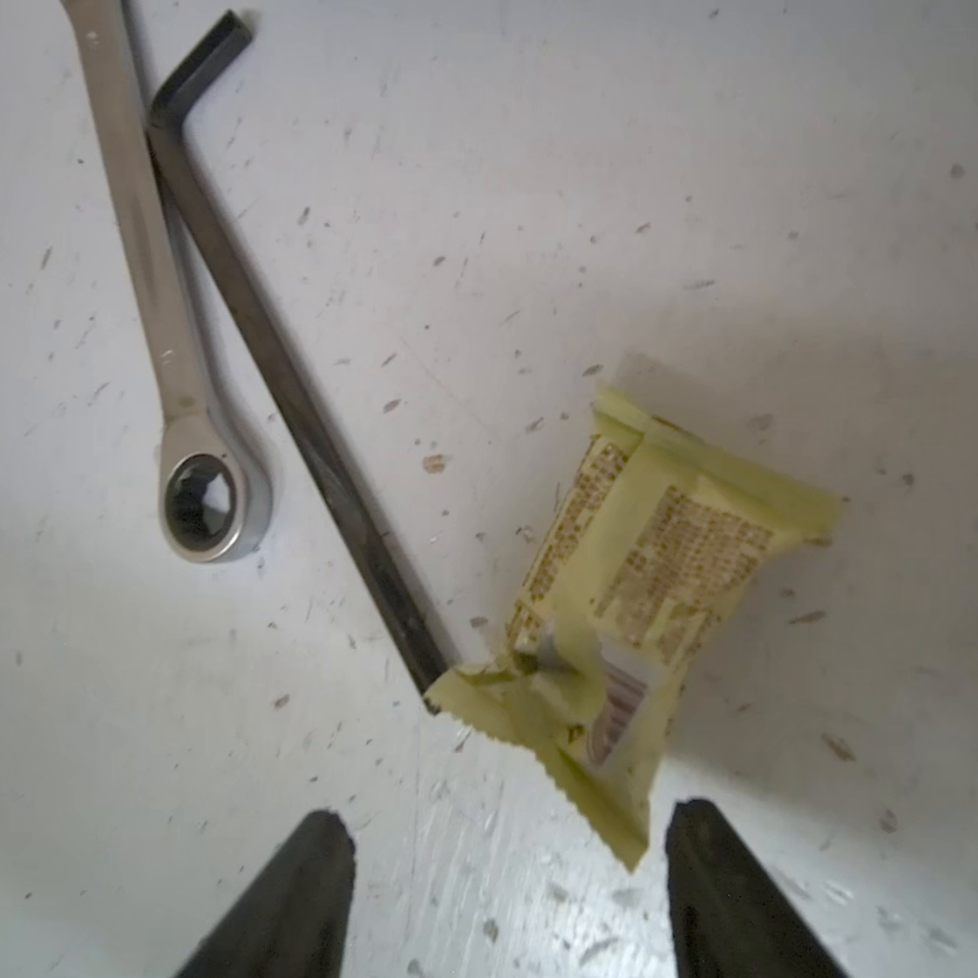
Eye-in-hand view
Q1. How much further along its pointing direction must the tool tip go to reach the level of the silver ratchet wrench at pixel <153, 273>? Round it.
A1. 13 cm

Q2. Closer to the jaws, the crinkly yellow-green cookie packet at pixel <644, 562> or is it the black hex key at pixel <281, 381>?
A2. The crinkly yellow-green cookie packet

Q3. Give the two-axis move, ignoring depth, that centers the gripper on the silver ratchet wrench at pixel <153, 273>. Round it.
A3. Left 11 cm, then up 7 cm

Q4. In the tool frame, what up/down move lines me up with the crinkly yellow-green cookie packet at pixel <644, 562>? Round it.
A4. Up 3 cm

